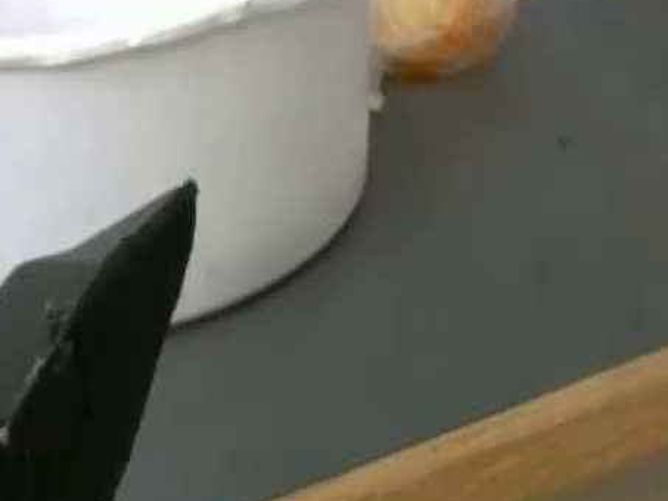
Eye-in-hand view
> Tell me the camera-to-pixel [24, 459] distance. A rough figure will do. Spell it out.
eighty-five millimetres
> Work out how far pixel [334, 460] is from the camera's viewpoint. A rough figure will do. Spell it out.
two hundred twenty-four millimetres
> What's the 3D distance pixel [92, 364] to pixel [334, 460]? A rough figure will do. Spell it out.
one hundred thirty-four millimetres
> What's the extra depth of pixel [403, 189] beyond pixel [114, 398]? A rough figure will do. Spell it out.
two hundred forty-six millimetres
